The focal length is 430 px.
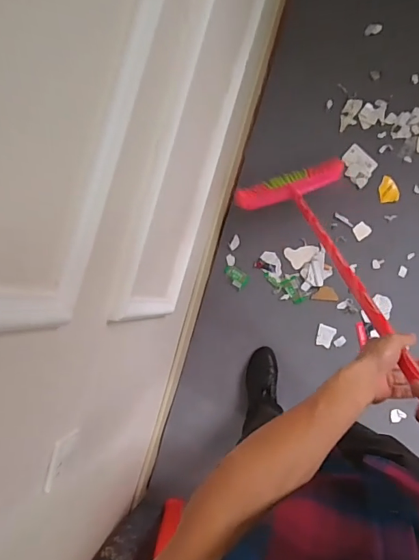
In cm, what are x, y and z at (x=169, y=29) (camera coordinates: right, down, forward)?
(-5.5, -35.6, 68.2)

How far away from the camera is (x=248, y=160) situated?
4.669 ft

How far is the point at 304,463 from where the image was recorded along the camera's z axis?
0.407 meters

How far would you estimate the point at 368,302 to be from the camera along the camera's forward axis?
0.681 metres

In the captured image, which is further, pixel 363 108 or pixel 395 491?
pixel 363 108

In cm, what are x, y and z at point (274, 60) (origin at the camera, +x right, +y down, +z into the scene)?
(20.8, -66.7, 141.7)

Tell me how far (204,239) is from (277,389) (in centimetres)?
53.7

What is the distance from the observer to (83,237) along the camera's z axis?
55.1 cm

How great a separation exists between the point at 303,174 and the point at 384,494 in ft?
3.439

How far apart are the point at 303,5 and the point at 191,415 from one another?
1.331 metres

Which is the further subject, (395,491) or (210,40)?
(210,40)

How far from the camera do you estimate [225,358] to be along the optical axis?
1.412 m

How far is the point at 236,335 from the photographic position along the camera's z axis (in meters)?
1.408

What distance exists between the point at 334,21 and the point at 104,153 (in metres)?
1.181

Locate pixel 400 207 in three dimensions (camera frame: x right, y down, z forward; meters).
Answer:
(0.600, -0.222, 1.342)

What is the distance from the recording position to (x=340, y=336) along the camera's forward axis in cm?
133.4

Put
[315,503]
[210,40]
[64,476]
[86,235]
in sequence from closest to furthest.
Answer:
1. [315,503]
2. [86,235]
3. [64,476]
4. [210,40]

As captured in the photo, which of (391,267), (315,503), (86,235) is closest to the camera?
(315,503)

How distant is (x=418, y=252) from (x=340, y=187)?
1.053 feet

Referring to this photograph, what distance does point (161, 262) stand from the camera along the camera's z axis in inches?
40.68

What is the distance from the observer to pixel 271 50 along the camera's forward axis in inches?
55.59

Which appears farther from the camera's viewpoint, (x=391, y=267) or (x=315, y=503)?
(x=391, y=267)

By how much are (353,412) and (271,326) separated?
2.997ft
